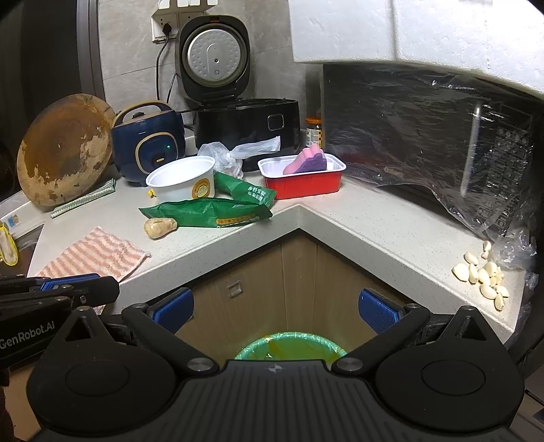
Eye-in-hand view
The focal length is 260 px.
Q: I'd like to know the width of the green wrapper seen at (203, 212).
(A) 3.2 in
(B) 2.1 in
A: (B) 2.1 in
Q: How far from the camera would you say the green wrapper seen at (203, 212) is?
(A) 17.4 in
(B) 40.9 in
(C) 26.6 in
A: (A) 17.4 in
